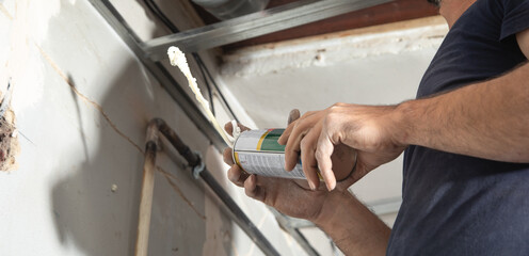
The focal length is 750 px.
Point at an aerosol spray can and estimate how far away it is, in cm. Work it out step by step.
Pixel: (263, 155)
Endpoints: (236, 140), (320, 177)
Apparent span = sqrt((320 - 236)**2 + (177 - 140)**2) = 92 px
Actual span ~ 14.0 cm
Depth = focal length * actual span / apparent span = 750 * 14.0 / 92 = 114.1 cm
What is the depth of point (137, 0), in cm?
146.5
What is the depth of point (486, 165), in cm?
101.3
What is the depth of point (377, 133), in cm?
102.4
